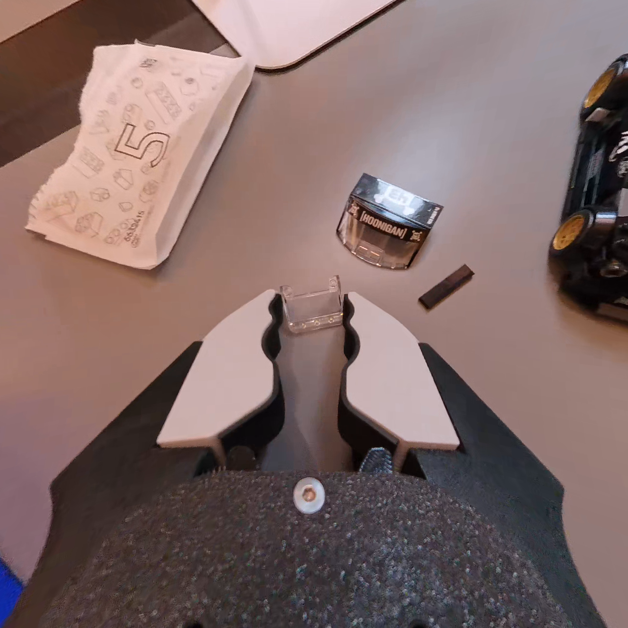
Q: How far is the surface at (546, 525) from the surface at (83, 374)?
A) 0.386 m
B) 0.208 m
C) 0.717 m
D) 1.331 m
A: B)
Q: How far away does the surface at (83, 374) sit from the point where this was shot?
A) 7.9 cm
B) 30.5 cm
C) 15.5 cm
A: C)
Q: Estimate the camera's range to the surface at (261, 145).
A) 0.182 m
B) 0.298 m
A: A)
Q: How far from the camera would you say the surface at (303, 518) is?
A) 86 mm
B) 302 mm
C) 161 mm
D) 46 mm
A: D)
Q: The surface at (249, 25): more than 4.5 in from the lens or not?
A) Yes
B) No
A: A)
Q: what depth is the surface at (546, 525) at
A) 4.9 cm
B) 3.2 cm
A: A)
